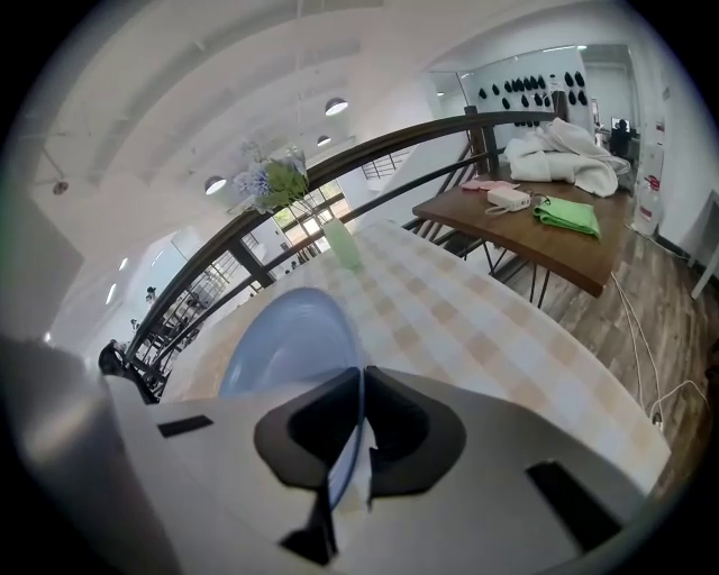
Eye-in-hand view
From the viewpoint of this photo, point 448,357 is 175 mm away.
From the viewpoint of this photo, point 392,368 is 195 mm away.
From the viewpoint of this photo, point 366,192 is 6245 mm away.
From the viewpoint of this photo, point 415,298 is 262 mm away.
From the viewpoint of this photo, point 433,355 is 186 mm away.
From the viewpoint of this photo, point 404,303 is 263 mm away.
